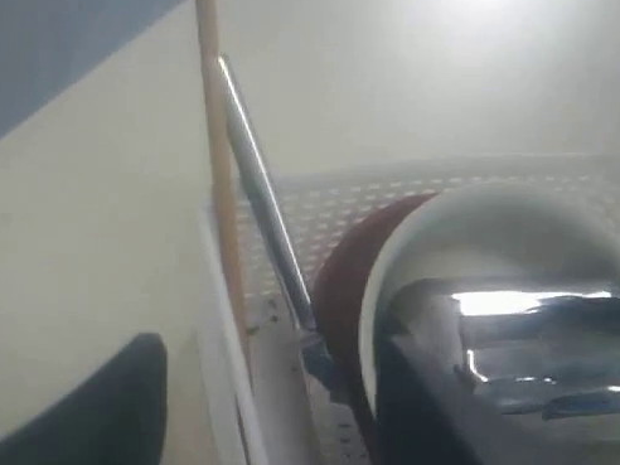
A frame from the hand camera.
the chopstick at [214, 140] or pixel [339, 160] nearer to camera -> the chopstick at [214, 140]
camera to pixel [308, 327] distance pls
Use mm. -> 233 mm
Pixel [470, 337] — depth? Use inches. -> 8.2 in
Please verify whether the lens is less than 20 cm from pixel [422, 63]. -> no
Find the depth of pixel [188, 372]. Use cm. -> 27.7 cm
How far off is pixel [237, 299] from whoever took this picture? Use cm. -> 20.3 cm
